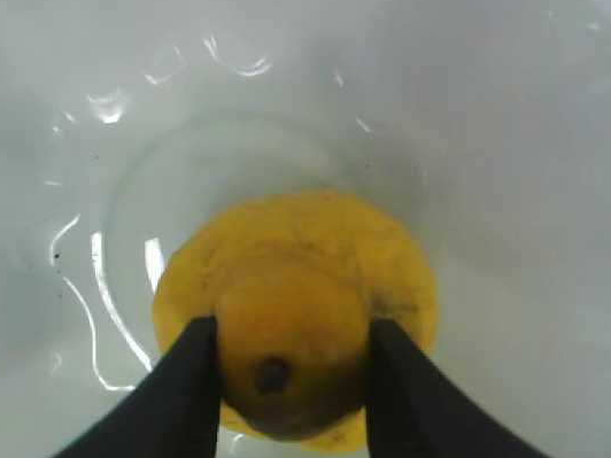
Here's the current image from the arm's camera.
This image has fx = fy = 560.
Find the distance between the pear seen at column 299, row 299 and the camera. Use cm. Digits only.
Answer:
10.4
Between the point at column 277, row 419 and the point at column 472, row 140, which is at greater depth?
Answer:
point at column 472, row 140
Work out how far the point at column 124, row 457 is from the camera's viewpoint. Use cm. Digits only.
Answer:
7.1
